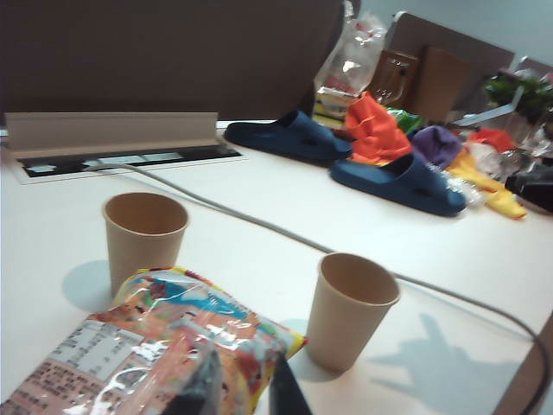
[request] Is the spot at pixel (176, 205) at a shallower depth than the bag at (146, 345)? Write 1 for yes and 0 for no.
[reply] 0
[request] Looking at this photo, what's the depth of the spot at pixel (530, 272)?
[reply] Roughly 64.7 centimetres from the viewpoint.
[request] what is distance of the spot at pixel (130, 307) to the camera
[reply] Depth: 24.4 centimetres.
[request] Hey, which is nearer the camera, the spot at pixel (15, 119) or the spot at pixel (80, 252)?
[reply] It looks like the spot at pixel (80, 252) is nearer.
[request] Is the spot at pixel (197, 115) nearer the camera than the spot at pixel (54, 48), or is it the reverse?
[reply] Pretty sure it's the spot at pixel (54, 48).
